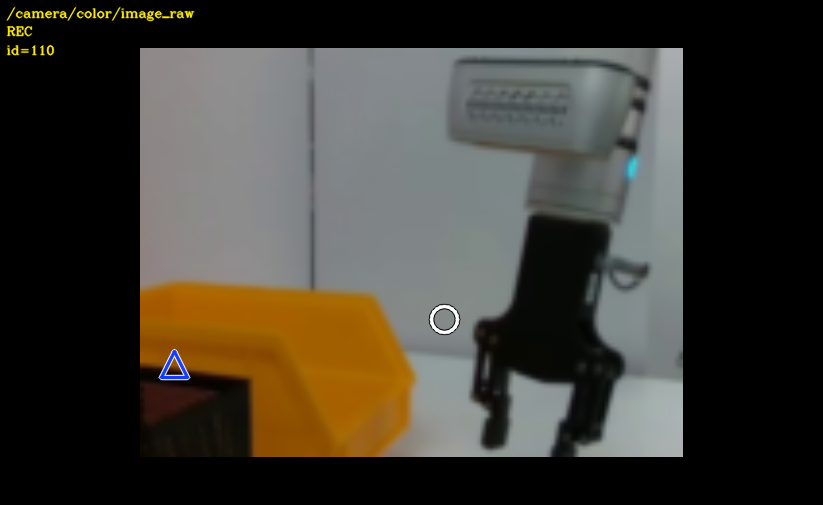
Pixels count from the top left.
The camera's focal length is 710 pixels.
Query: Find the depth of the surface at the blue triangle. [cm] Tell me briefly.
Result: Looks like 44.3 cm.
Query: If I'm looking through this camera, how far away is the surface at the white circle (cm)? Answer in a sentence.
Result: It's about 84.9 cm away.
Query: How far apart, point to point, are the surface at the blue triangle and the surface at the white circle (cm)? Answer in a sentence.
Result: My estimate is 44.7 cm.
